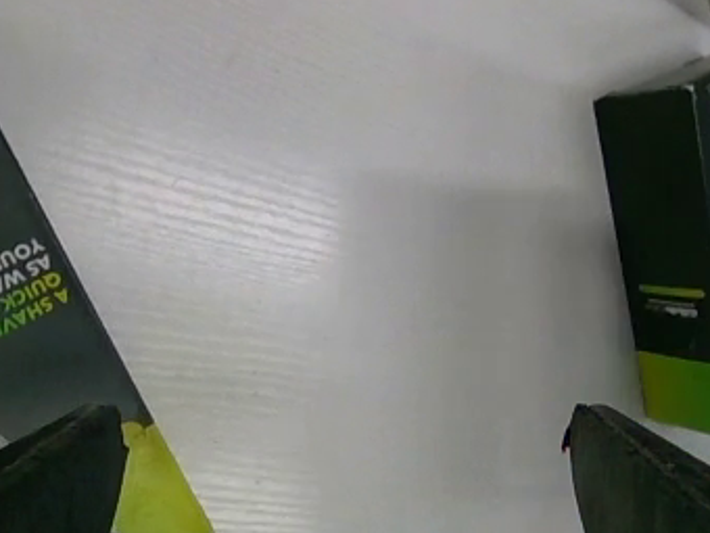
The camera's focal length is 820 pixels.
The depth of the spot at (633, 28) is 416mm.
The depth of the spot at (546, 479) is 405mm.
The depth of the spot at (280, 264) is 315mm.
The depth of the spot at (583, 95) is 399mm.
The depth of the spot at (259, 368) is 312mm.
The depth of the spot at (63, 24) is 267mm.
